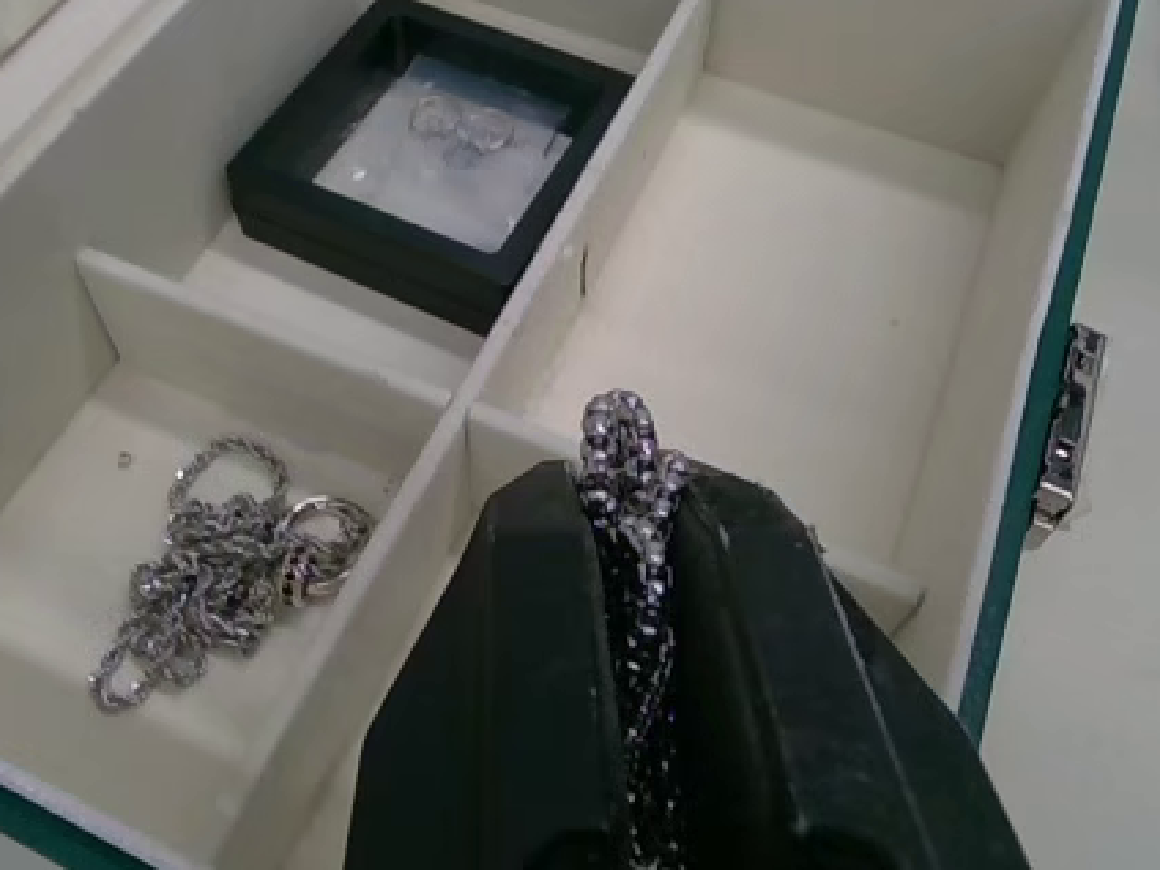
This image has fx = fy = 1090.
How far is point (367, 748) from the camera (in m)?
0.07
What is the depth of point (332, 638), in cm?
16.1
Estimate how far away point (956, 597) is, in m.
0.15
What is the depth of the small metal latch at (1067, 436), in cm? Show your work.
Real span ~ 3.2 cm
Edges: (1048, 534), (1089, 330)
Span in pixels = sqrt((1089 - 1048)**2 + (534 - 330)**2) = 208 px
Distance from the camera = focal length * real span / span in pixels = 1090 * 3.2 / 208 = 16.8 cm
